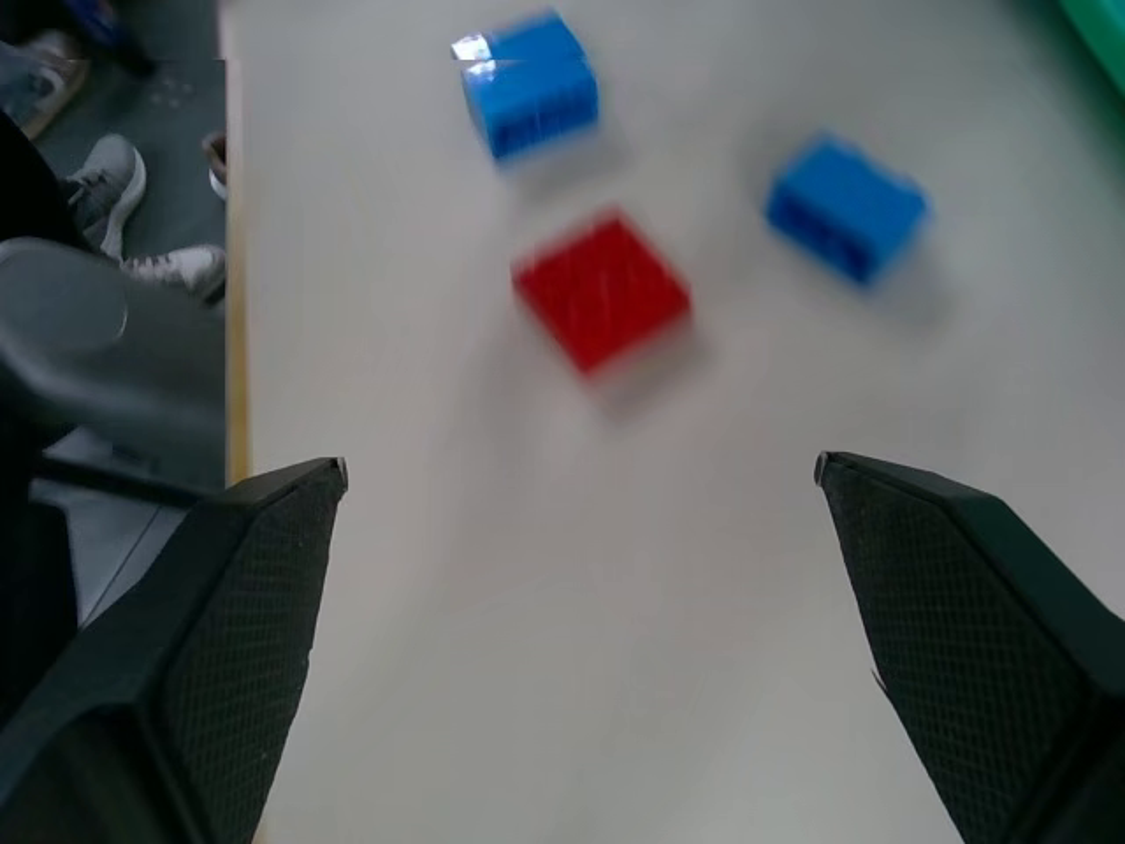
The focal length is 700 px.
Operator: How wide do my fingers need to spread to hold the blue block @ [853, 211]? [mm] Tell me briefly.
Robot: Approximately 34 millimetres.
